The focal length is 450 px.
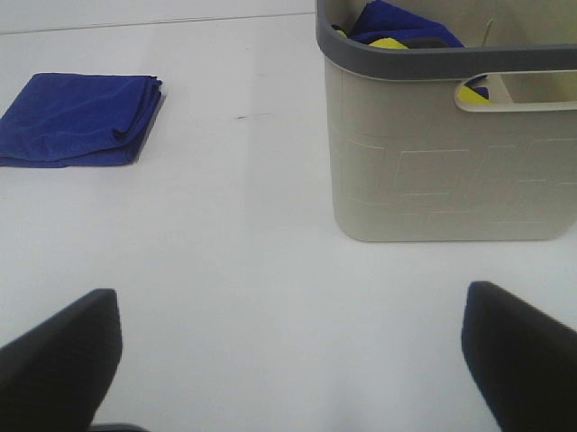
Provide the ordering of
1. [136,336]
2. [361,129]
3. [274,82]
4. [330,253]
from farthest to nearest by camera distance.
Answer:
[274,82] → [330,253] → [136,336] → [361,129]

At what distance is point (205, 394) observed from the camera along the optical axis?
34.8cm

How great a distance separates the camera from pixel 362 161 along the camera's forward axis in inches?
13.17

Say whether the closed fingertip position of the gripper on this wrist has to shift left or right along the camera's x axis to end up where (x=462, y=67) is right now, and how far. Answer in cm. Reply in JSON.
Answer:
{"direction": "right", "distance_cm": 9.8}

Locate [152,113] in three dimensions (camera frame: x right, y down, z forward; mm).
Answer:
(-170, -109, 567)

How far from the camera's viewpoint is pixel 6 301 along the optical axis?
408 millimetres

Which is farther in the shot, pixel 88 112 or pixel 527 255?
pixel 88 112

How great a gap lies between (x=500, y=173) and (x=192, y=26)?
1.773ft

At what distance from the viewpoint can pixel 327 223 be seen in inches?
17.71

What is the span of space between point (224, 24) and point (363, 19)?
258mm

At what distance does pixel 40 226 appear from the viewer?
462 millimetres

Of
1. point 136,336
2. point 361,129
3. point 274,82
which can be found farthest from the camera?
point 274,82

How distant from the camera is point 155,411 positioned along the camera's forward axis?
0.342 m

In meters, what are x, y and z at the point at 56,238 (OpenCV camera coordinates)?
(-0.230, 0.038, 0.451)

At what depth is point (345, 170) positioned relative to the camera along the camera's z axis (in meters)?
0.354

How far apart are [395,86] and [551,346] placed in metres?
0.211

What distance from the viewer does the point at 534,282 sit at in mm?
398

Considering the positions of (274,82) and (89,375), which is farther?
(274,82)

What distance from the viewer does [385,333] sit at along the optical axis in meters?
0.373

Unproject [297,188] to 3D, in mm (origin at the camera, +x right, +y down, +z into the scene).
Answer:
(10, -13, 481)

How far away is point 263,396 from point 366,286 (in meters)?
0.128

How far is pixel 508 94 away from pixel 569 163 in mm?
232

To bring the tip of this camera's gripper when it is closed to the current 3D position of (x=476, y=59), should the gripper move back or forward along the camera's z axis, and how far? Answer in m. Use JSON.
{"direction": "forward", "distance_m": 0.135}

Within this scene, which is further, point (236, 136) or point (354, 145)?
point (236, 136)

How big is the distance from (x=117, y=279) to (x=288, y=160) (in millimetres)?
217

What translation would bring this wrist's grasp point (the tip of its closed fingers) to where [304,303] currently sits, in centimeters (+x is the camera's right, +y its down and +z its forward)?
(1.3, 5.9, 27.4)

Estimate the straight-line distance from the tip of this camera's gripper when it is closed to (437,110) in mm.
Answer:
211
